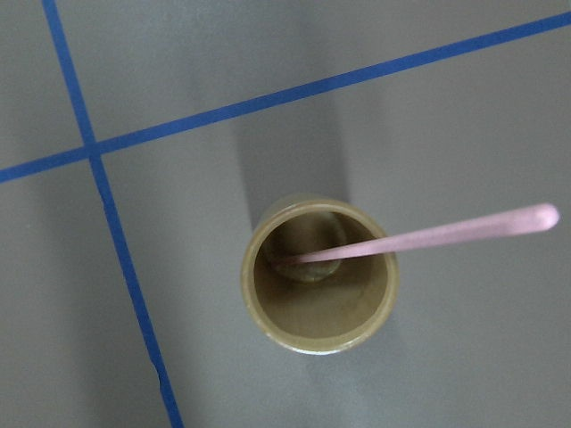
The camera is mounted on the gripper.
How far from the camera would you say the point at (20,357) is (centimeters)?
34.5 centimeters
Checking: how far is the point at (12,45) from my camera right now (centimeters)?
32.2 centimeters
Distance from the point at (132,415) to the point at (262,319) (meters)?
0.214 meters
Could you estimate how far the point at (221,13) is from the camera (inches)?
12.8 inches
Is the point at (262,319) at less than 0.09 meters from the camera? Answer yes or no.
No
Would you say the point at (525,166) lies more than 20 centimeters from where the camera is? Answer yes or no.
Yes
